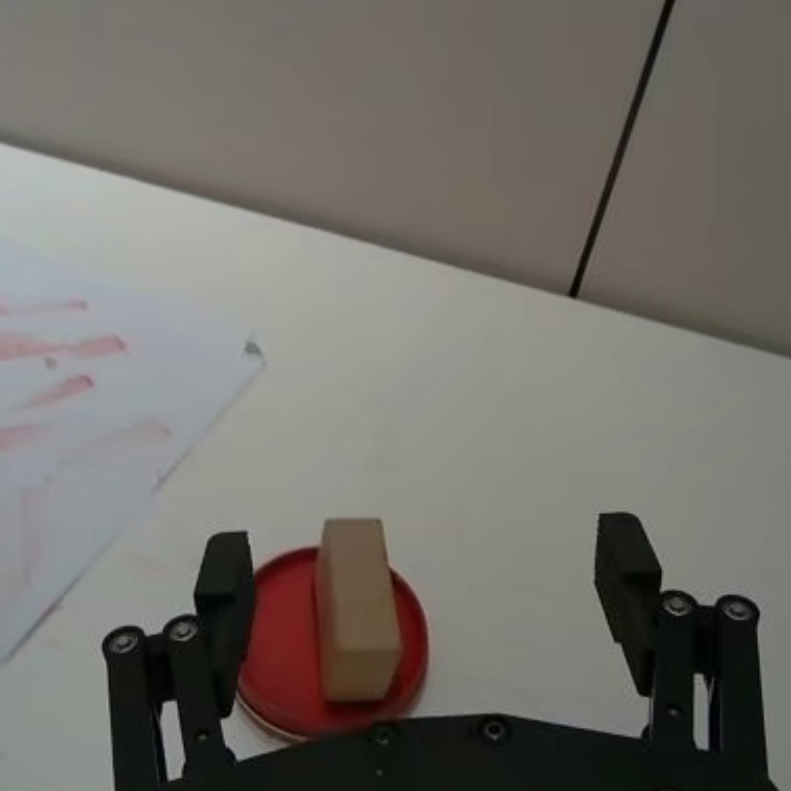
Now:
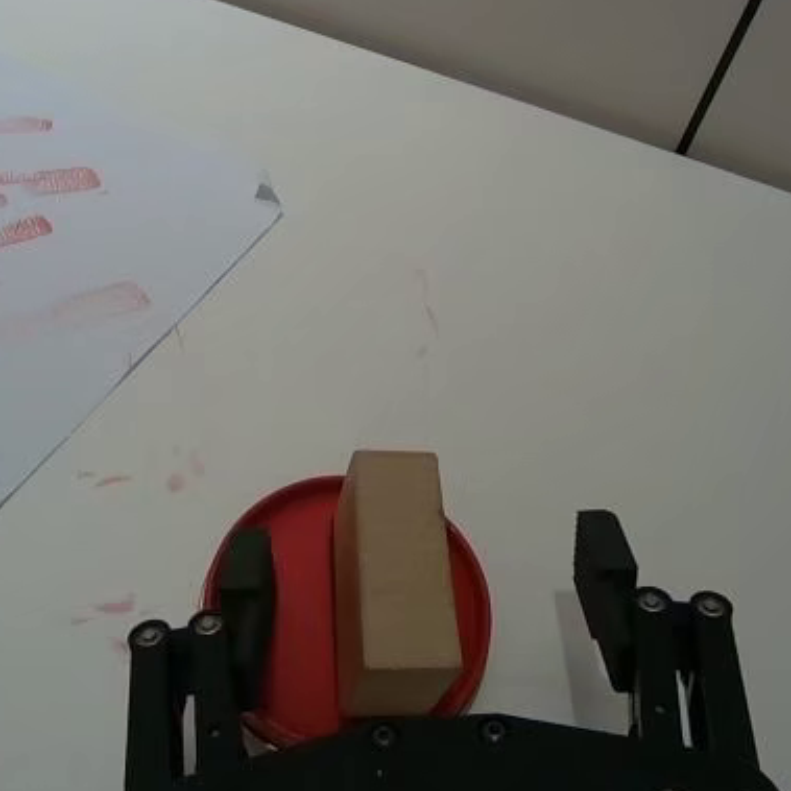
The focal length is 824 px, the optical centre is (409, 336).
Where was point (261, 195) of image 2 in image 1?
[249, 350]
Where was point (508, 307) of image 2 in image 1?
[439, 422]
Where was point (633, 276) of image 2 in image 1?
[535, 393]
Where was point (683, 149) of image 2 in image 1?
[574, 293]
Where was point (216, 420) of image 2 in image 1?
[226, 515]
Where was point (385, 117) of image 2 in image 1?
[340, 284]
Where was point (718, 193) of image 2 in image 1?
[601, 325]
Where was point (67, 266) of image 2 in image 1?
[108, 409]
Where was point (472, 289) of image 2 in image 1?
[412, 410]
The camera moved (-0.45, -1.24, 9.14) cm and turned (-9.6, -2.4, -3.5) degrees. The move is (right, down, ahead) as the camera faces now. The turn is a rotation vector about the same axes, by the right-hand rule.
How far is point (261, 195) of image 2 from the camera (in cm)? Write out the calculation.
In image 1: (249, 350)
Lens distortion: small
Corrected for the turn = (249, 350) rotated by (9.6, 2.4, 3.5) degrees = (287, 203)
Shift in x = 287 - 261 = 26 px
Pixels from centre = 287 - 409 = -122 px
Depth = (focal length · move right - pixels from centre · move ahead) / shift = (824 · (-0.45) - (-122) · 9.14) / 26 = (-370.8 - (-1115.08)) / 26 = 744.28 / 26 = 28.6 cm
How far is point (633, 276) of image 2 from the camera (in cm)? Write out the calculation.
In image 1: (535, 393)
Lens distortion: small
Corrected for the turn = (535, 393) rotated by (9.6, 2.4, 3.5) degrees = (571, 263)
Shift in x = 571 - 633 = -62 px
Pixels from centre = 571 - 409 = 162 px
Depth = (focal length · move right - pixels from centre · move ahead) / shift = (824 · (-0.45) - 162 · 9.14) / (-62) = (-370.8 - 1480.68) / (-62) = -1851.48 / (-62) = 29.9 cm
